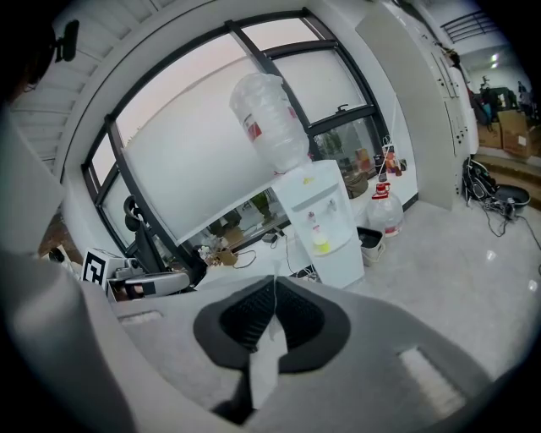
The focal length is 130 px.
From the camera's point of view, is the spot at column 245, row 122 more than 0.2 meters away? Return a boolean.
true

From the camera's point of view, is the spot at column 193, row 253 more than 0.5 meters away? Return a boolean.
true

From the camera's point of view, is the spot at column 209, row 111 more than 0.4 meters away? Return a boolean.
true

